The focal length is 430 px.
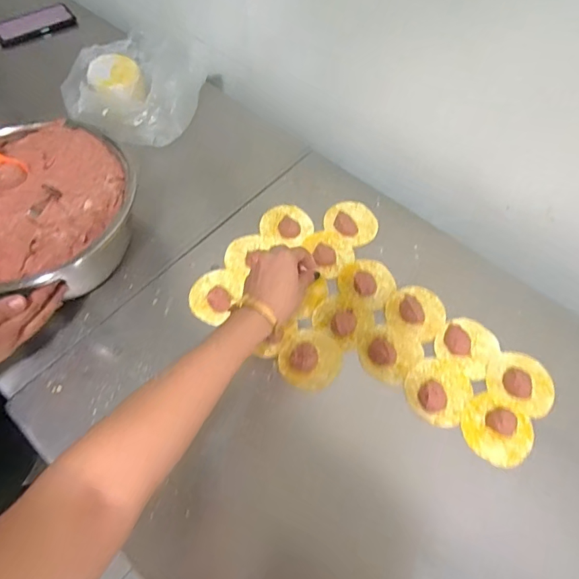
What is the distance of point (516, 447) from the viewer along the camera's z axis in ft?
1.724

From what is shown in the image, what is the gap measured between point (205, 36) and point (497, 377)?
0.741m

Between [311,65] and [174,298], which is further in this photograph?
[311,65]

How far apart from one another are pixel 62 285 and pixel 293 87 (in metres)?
0.515

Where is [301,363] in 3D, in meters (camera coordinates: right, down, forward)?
(0.016, 0.096, 0.563)

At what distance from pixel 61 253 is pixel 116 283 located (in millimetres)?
88

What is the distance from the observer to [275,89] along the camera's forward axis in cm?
78.3

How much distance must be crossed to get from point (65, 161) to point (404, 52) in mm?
530

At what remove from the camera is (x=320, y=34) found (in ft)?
2.360

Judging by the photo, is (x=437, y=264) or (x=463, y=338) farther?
(x=437, y=264)

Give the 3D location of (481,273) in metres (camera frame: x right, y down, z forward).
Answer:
(0.288, -0.025, 0.654)

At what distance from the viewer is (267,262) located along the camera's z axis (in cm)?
47.7

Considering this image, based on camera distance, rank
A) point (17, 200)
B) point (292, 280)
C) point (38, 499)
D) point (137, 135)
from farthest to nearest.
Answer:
point (137, 135), point (17, 200), point (292, 280), point (38, 499)

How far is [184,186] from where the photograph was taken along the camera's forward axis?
2.463 ft

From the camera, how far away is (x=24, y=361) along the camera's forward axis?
0.574 meters

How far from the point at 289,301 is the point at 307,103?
46.8 cm

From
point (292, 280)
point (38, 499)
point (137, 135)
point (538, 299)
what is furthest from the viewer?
point (137, 135)

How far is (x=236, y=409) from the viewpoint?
551 mm

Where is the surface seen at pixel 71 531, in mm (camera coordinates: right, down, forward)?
(-129, 143, 256)

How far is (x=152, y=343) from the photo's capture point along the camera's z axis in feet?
1.935

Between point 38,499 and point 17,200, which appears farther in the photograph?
point 17,200

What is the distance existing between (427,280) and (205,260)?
337 mm

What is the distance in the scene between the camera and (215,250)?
65.4 cm
